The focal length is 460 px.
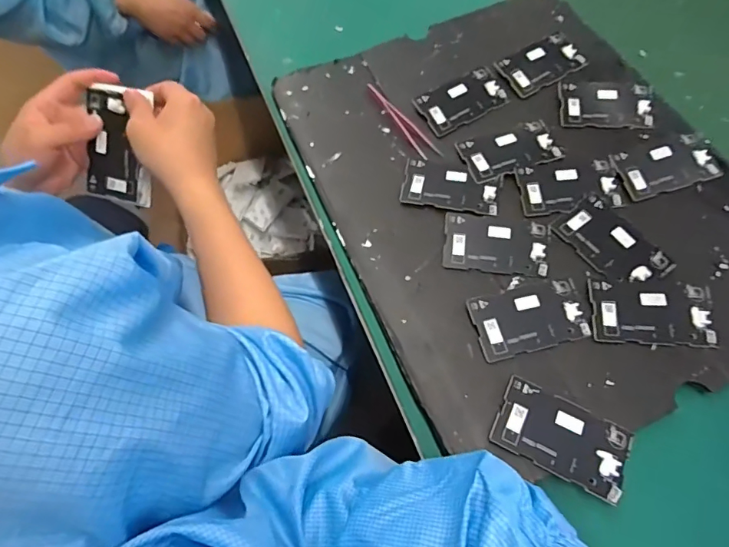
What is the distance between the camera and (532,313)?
0.40m

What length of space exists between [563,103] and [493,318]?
27.5cm

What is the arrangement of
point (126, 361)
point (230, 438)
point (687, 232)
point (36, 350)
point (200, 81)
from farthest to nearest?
point (200, 81) → point (687, 232) → point (230, 438) → point (126, 361) → point (36, 350)

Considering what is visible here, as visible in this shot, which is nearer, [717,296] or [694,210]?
[717,296]

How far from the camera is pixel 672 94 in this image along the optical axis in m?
0.54

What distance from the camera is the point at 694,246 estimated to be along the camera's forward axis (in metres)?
0.43

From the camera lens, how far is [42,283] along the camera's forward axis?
210 mm

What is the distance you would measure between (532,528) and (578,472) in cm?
12.3

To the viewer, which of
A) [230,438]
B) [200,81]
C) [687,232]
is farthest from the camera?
[200,81]

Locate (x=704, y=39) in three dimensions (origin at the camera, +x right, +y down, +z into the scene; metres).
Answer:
(0.416, -0.286, 0.562)

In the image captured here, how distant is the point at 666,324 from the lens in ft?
1.28

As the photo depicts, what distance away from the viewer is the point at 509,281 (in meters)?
0.43

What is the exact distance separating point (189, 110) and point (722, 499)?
0.53m

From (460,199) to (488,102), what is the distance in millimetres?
137

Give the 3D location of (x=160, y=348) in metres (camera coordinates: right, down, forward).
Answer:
(-0.110, 0.040, 0.248)

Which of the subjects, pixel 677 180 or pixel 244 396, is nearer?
pixel 244 396

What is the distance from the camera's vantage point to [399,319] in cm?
41.3

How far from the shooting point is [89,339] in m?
0.21

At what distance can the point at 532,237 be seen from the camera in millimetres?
438

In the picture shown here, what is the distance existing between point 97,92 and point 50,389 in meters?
0.34

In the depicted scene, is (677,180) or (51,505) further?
(677,180)

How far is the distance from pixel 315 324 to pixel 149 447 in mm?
374

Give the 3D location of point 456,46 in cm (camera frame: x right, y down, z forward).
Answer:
(11.1, -27.5, 55.7)
